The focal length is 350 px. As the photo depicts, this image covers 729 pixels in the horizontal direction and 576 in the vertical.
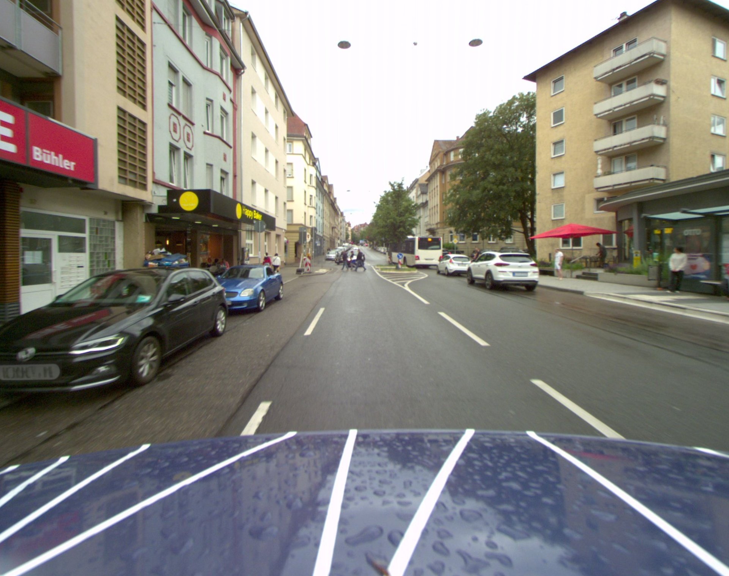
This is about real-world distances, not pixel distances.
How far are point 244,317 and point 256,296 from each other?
0.77 m

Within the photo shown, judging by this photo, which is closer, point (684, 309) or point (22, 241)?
point (22, 241)

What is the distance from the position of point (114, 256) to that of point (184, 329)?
25.6 ft

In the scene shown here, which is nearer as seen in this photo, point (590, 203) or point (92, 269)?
point (92, 269)

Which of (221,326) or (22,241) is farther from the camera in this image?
(22,241)

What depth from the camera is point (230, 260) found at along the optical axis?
66.9ft

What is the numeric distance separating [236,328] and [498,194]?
105 ft

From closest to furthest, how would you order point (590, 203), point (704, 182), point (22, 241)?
point (22, 241) < point (704, 182) < point (590, 203)

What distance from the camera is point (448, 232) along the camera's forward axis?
56163mm

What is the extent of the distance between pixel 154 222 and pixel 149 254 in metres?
1.18

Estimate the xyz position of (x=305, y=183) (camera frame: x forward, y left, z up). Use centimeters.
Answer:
(4707, 839, 1473)

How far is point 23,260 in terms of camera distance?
25.9 feet

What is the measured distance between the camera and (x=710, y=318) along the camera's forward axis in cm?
869

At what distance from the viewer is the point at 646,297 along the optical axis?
39.0 ft

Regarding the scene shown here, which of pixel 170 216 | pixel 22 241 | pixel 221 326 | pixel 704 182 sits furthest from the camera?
pixel 704 182

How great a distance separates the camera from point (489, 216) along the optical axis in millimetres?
35070

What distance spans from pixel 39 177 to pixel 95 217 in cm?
368

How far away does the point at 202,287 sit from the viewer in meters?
6.51

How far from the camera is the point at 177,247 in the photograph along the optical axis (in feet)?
68.0

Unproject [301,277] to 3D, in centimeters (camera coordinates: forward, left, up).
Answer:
(2331, 434, 74)

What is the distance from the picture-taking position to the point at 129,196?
33.8ft

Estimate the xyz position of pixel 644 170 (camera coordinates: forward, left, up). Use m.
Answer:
(22.61, -18.23, 7.72)

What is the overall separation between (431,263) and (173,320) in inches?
1069
